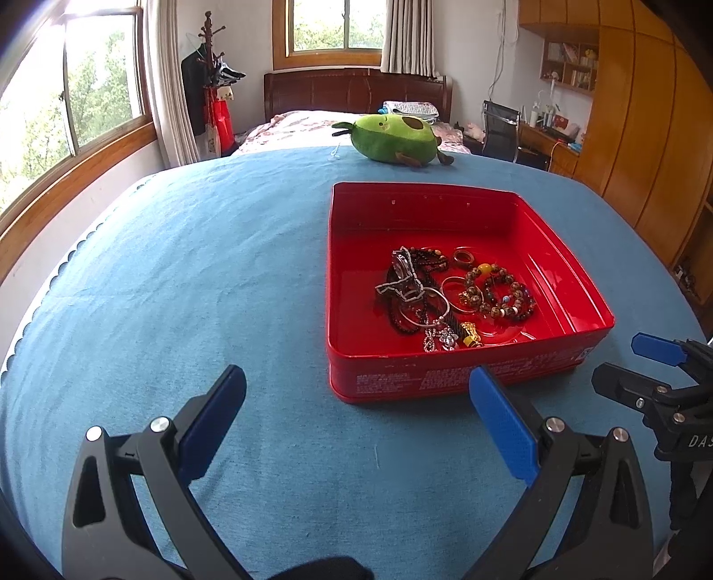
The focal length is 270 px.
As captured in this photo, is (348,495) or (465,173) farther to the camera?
(465,173)

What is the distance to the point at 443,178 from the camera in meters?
0.48

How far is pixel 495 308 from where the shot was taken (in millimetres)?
241

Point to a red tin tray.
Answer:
(575, 286)

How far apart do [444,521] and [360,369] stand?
126 mm

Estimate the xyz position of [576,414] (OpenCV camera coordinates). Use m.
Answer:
(0.200, 0.111, 0.174)

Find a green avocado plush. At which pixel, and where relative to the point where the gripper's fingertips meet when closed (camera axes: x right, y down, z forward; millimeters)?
[395, 138], offset (70, -335, 341)

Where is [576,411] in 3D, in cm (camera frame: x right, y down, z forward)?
(20.0, 10.8, 17.6)

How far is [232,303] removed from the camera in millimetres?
256

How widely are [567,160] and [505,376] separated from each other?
2372mm

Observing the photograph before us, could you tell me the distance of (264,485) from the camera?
14.6 centimetres

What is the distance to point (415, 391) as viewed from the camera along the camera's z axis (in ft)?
0.61

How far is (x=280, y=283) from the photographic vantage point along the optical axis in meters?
0.28

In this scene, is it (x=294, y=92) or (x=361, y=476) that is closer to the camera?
(x=361, y=476)

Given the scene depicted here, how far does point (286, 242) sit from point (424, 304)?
0.593 feet

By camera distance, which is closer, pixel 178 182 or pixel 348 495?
pixel 348 495

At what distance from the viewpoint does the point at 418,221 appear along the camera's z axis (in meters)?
0.34

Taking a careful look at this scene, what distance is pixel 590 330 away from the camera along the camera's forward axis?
0.515 ft

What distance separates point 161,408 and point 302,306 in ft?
0.54
